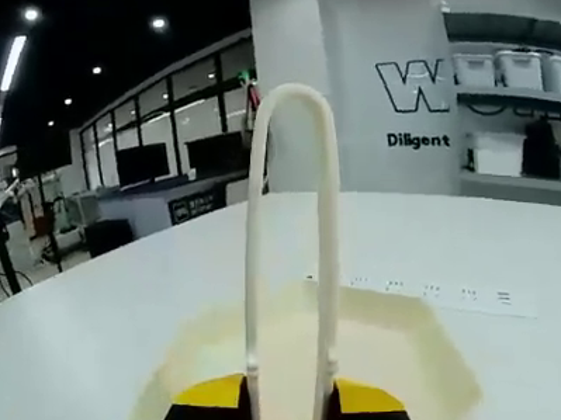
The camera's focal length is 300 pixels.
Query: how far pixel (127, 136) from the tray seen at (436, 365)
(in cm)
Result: They're about 545.0 cm apart.
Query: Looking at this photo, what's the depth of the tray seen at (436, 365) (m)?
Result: It's about 0.162 m away.
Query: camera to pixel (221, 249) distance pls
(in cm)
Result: Somewhere near 51.4 cm.
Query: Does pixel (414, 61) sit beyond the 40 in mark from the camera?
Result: Yes
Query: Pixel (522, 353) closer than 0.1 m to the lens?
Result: No
